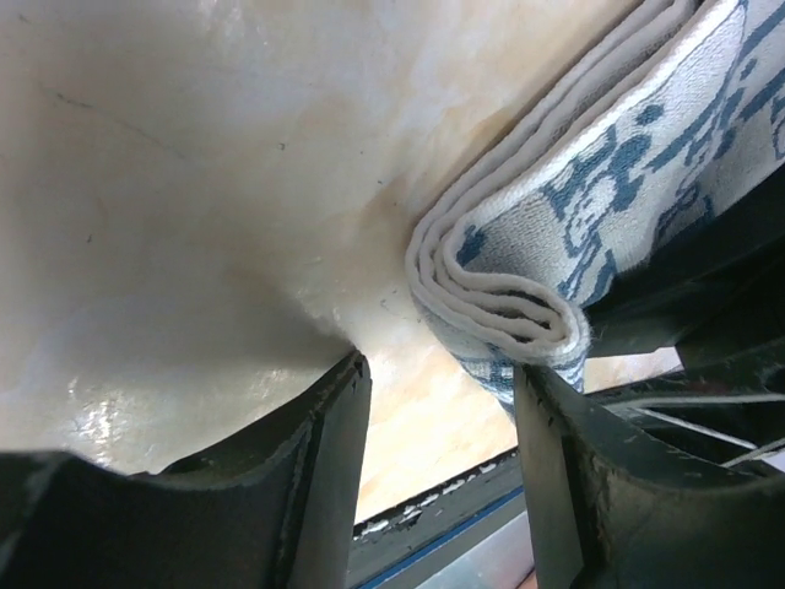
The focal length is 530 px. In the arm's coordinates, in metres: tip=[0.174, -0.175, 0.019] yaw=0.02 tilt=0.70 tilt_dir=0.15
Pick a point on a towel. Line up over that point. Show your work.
Towel: at (673, 117)
Spot straight below the gripper: (401, 327)
Offset right in the image ≈ 0.076 m
Offset up in the image ≈ 0.052 m
Image right, in the arm's axes = (cos(yaw), sin(yaw)) = (cos(0.02), sin(0.02)) = (1.000, 0.020)
Image up, in the arm's axes = (-sin(yaw), cos(yaw)) = (-0.020, 1.000)
Move = offset right × image right + offset up × image up = 0.076 × (1.000, 0.020) + 0.052 × (-0.020, 1.000) = (0.075, 0.054) m
Goal = tip + move = (0.174, -0.175) + (0.075, 0.054) = (0.249, -0.121) m
Length of the move = √(0.075² + 0.054²) = 0.092 m
Lined up before moving (within 0.02 m)? 0.092 ≥ 0.02, so no
